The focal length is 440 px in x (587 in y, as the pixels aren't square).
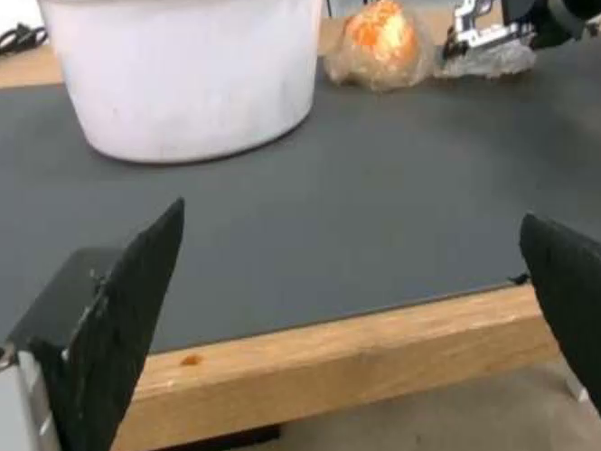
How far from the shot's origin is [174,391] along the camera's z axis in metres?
0.175

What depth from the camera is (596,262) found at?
94 millimetres

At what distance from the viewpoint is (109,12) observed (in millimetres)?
259

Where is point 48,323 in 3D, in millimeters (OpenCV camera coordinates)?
(-48, 14, 85)

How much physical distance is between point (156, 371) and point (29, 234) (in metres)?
0.125

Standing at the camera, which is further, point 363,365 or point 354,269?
point 354,269

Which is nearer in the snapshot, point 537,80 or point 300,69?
point 300,69

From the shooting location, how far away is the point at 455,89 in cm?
40.6

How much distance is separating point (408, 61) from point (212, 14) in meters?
0.212

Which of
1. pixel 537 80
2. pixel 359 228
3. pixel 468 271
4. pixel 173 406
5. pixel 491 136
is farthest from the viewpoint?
pixel 537 80

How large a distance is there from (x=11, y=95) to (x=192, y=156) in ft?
0.968

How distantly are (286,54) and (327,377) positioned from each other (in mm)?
185

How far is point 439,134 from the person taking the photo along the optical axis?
32.6cm

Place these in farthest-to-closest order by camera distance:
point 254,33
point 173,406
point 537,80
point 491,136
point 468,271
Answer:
point 537,80
point 491,136
point 254,33
point 468,271
point 173,406

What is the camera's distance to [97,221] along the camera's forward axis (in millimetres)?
255

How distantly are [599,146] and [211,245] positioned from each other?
265 millimetres

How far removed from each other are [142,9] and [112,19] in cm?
2.0

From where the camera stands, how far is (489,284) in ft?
0.640

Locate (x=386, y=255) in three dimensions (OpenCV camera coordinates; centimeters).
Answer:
(4.3, 1.1, 21.7)

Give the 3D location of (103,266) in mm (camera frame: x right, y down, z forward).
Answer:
(-44, 7, 99)

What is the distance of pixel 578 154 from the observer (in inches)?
11.36

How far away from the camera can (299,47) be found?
1.032 ft

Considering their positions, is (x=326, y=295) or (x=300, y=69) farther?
(x=300, y=69)
